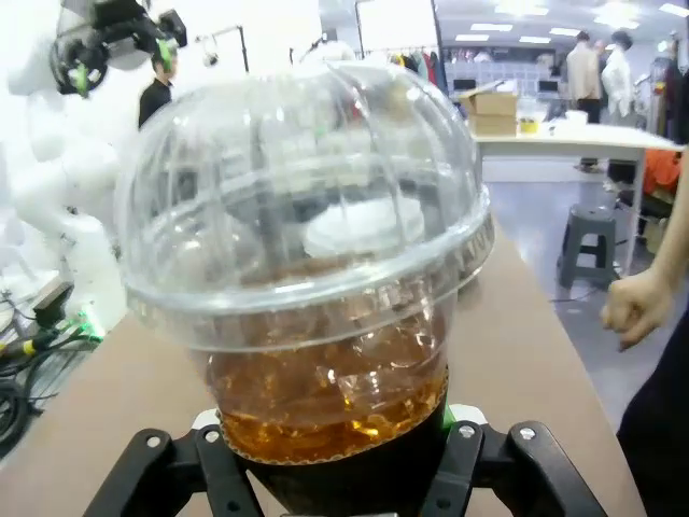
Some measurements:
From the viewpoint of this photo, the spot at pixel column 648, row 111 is 3563 millimeters away.
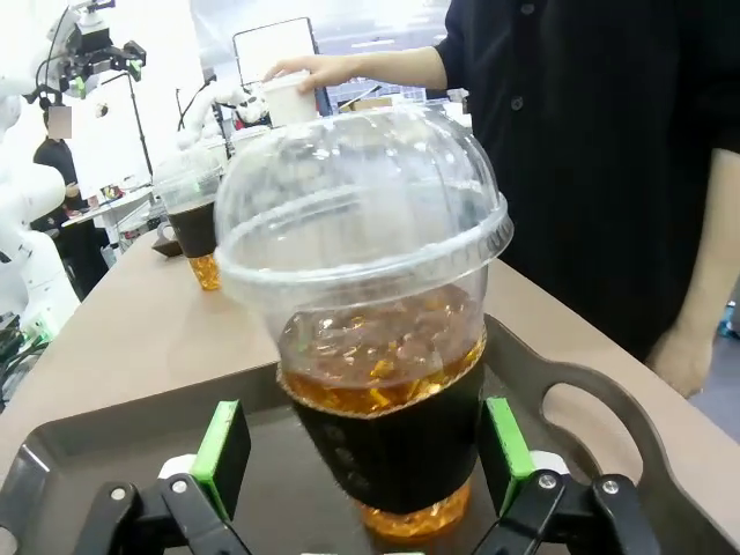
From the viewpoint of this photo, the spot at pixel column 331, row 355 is 115 millimeters away.
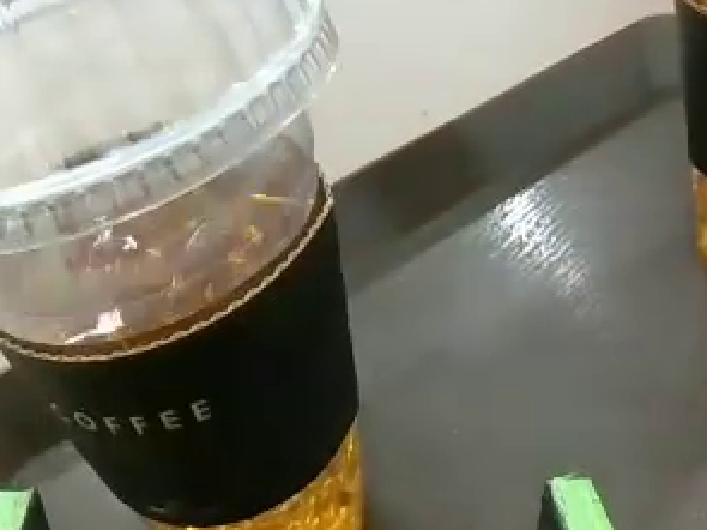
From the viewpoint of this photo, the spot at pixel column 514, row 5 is 499 millimeters away.
